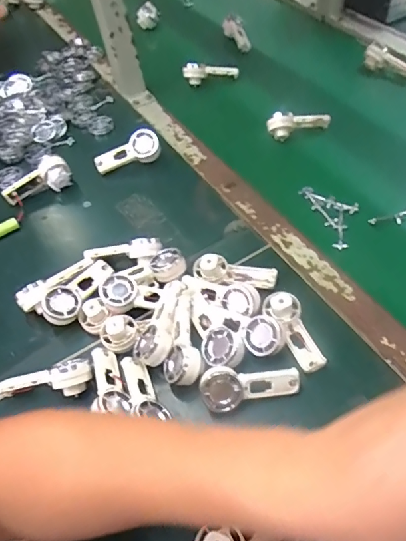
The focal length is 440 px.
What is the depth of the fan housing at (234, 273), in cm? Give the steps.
Edge pixels: (194, 263), (276, 284)
True size ~ 9.7 cm
Apparent size = sqrt((276 - 194)**2 + (284 - 263)**2) = 85 px
Distance = focal length * true size / apparent size = 440 * 9.7 / 85 = 50.2 cm
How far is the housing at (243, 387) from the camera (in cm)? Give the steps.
Edge pixels: (199, 389), (299, 389)
True size ~ 9.6 cm
Apparent size = 299 - 199 = 100 px
Distance = focal length * true size / apparent size = 440 * 9.6 / 100 = 42.2 cm
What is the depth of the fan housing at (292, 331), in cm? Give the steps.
Edge pixels: (271, 293), (322, 367)
True size ~ 9.4 cm
Apparent size = sqrt((322 - 271)**2 + (367 - 293)**2) = 90 px
Distance = focal length * true size / apparent size = 440 * 9.4 / 90 = 46.0 cm
